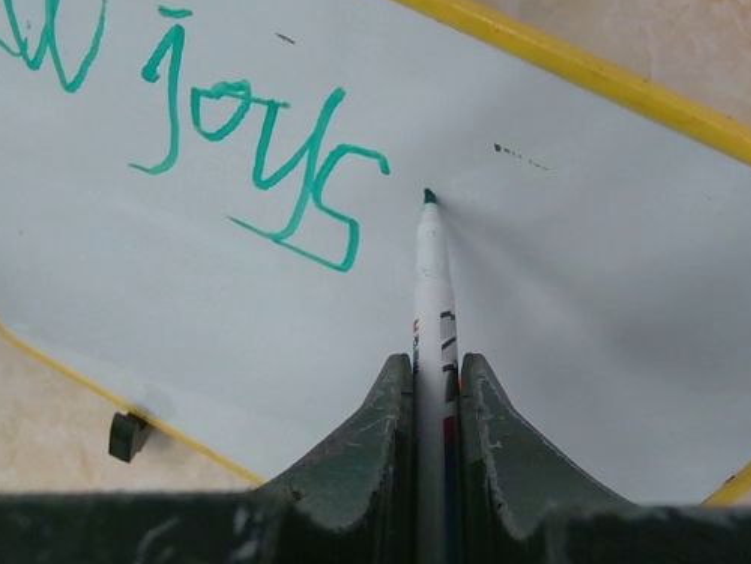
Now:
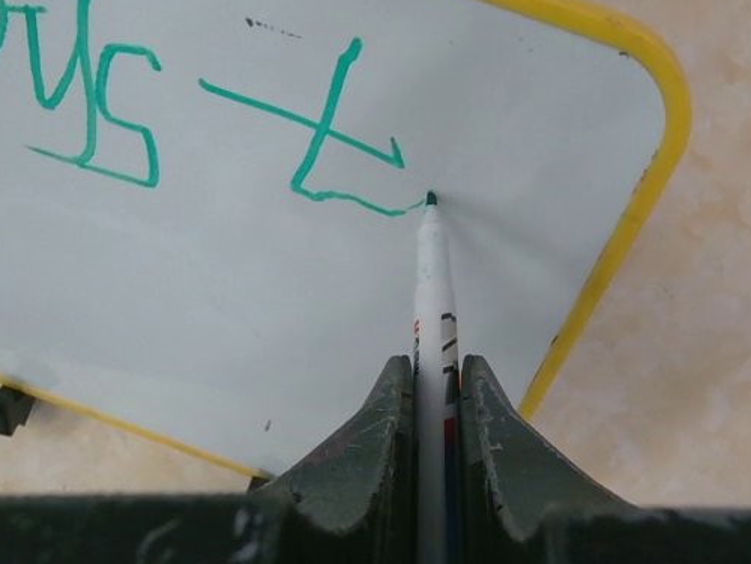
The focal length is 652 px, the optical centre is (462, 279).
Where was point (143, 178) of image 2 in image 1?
[336, 262]
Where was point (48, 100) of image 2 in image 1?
[264, 181]
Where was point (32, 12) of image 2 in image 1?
[275, 106]
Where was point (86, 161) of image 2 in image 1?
[282, 238]
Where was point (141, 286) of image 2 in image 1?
[300, 354]
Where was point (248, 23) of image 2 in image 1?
[496, 148]
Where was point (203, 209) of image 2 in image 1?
[389, 300]
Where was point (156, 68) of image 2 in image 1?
[385, 172]
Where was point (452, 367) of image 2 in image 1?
on the gripper
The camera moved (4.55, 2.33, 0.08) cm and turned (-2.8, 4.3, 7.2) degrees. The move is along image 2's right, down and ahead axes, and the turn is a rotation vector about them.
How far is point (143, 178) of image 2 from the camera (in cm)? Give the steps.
Match in image 1: (336, 262)
Lens distortion: small
Without the rotation = (336, 262) rotated by (2.8, -4.3, -7.2) degrees = (281, 249)
Shift in x = 281 - 143 = 138 px
Pixels from centre = 281 - 462 = -181 px
Depth = (focal length * move right - pixels from centre * move ahead) / shift = (652 * 4.55 - (-181) * 0.08) / 138 = (2966.6 - (-14.48)) / 138 = 2981.08 / 138 = 21.6 cm
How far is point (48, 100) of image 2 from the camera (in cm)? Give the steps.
Match in image 1: (264, 181)
Lens distortion: small
Without the rotation = (264, 181) rotated by (2.8, -4.3, -7.2) degrees = (194, 175)
Shift in x = 194 - 48 = 146 px
Pixels from centre = 194 - 462 = -268 px
Depth = (focal length * move right - pixels from centre * move ahead) / shift = (652 * 4.55 - (-268) * 0.08) / 146 = (2966.6 - (-21.44)) / 146 = 2988.04 / 146 = 20.5 cm
